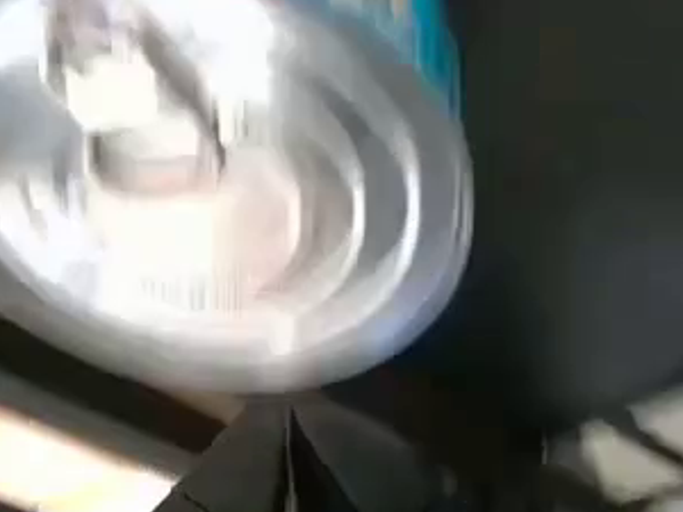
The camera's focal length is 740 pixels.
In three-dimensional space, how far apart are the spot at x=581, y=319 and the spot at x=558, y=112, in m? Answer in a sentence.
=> The distance of the spot at x=581, y=319 from the spot at x=558, y=112 is about 0.068 m.
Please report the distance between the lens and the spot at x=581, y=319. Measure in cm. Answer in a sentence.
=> From the viewpoint of this photo, the spot at x=581, y=319 is 20.0 cm away.
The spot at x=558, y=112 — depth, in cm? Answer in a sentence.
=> Looking through the camera, the spot at x=558, y=112 is about 15.2 cm away.
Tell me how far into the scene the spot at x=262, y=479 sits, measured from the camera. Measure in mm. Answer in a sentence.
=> The spot at x=262, y=479 lies at roughly 75 mm from the camera.
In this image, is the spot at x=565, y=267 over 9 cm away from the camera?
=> Yes.
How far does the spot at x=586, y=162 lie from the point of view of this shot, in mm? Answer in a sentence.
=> In camera coordinates, the spot at x=586, y=162 has a depth of 162 mm.
